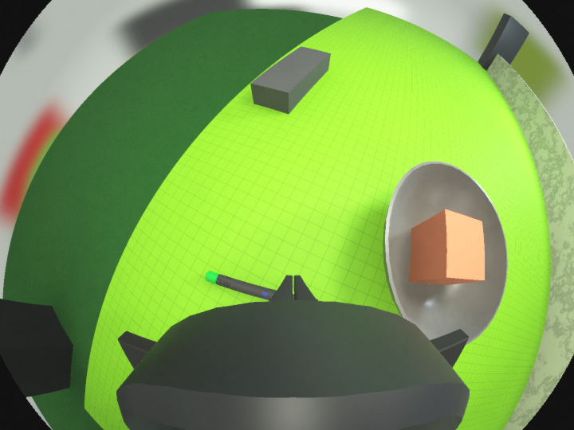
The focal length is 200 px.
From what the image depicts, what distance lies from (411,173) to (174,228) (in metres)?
0.258

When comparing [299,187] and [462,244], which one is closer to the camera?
[462,244]

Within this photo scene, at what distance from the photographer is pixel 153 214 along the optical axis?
20.9cm

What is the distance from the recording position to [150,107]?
1.410m

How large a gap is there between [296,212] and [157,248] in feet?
0.548

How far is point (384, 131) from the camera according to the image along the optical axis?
250 mm

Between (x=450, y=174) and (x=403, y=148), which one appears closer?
(x=450, y=174)

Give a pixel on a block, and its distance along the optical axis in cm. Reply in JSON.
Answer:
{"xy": [447, 250], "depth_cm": 12.6}

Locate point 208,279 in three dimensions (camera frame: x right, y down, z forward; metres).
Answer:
(-0.076, 0.062, 0.175)

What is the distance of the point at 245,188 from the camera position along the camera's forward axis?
0.219 m

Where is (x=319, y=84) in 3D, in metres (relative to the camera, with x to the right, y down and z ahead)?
(0.056, -0.227, 0.289)

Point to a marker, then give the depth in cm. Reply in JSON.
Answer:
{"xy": [241, 286], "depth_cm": 17.2}

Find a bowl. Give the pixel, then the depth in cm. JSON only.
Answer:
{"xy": [438, 299], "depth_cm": 16.4}

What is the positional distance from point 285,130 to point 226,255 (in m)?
0.174

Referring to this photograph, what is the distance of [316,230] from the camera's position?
201mm

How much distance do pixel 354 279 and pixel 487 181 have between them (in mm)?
327

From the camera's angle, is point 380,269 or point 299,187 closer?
point 380,269

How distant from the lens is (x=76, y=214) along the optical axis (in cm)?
104.0

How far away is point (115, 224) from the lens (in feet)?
3.307

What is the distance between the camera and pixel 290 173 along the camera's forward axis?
22.5 centimetres
